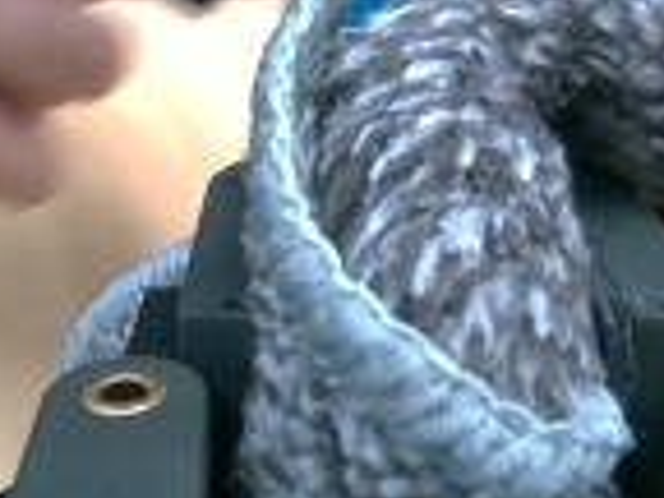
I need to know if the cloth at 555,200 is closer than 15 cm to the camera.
Yes.
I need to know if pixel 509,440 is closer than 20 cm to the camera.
Yes.
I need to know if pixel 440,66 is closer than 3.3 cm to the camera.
No.
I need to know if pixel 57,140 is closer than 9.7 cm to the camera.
No.
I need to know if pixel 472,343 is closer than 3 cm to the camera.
No.
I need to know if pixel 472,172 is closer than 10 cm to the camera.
Yes.
